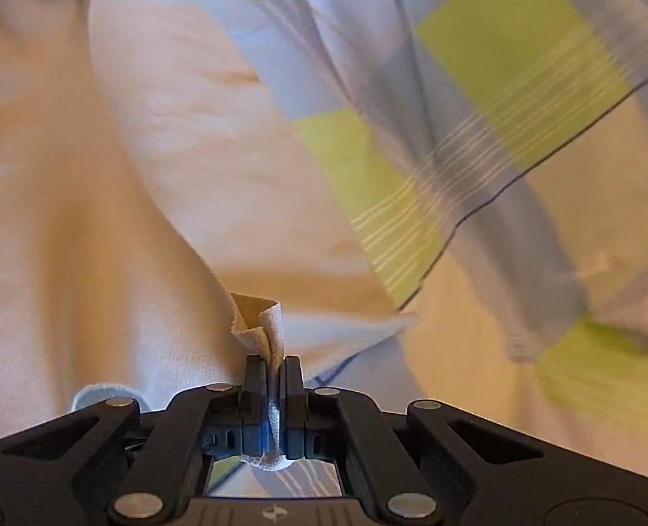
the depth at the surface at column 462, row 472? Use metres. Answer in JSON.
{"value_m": 0.064}
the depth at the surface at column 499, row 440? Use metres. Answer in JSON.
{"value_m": 0.075}
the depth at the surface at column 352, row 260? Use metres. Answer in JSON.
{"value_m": 0.331}
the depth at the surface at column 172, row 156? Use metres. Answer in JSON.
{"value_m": 0.268}
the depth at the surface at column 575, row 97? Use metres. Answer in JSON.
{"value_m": 0.366}
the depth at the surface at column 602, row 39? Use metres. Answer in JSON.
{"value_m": 0.332}
